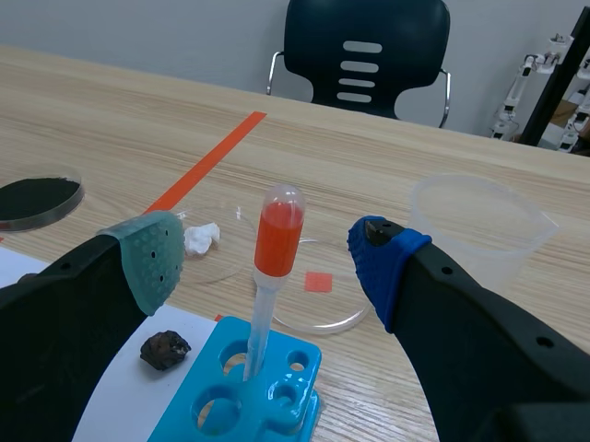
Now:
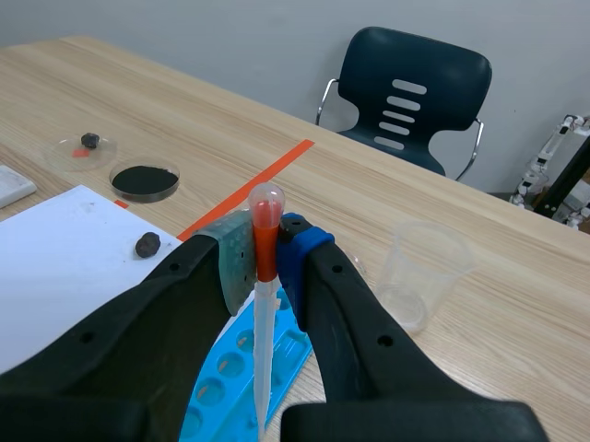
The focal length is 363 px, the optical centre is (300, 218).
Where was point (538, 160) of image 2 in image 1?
[506, 108]
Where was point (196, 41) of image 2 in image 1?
[114, 36]
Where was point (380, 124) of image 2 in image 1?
[338, 95]
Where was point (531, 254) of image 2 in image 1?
[569, 200]
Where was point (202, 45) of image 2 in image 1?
[121, 40]
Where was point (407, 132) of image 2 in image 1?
[369, 98]
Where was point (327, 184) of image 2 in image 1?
[292, 160]
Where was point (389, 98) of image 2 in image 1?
[343, 64]
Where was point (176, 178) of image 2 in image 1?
[77, 185]
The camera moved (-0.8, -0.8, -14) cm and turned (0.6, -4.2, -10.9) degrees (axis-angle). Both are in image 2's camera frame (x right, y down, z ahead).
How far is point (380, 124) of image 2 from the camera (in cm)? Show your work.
Match in image 1: (338, 95)
Lens distortion: small
With the camera's turn undone = (338, 95) rotated by (-0.6, 4.2, 10.9) degrees = (387, 110)
Shift in y = 110 - 124 = -14 px
Pixels from centre = 110 - 218 = -108 px
Depth = (focal length * move down - pixels from centre * move ahead) / shift = (363 * (-0.8) - (-108) * (-14)) / (-14) = (-290.4 - 1512) / (-14) = -1802.4 / (-14) = 128.7 cm
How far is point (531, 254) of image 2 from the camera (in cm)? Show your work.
Match in image 1: (569, 200)
Lens distortion: small
With the camera's turn undone = (569, 200) rotated by (-0.6, 4.2, 10.9) degrees = (611, 260)
Shift in x = 611 - 531 = 80 px
Pixels from centre = 611 - 300 = 311 px
Depth = (focal length * move right - pixels from centre * move ahead) / shift = (363 * (-0.8) - 311 * (-14)) / 80 = (-290.4 - (-4354)) / 80 = 4063.6 / 80 = 50.8 cm
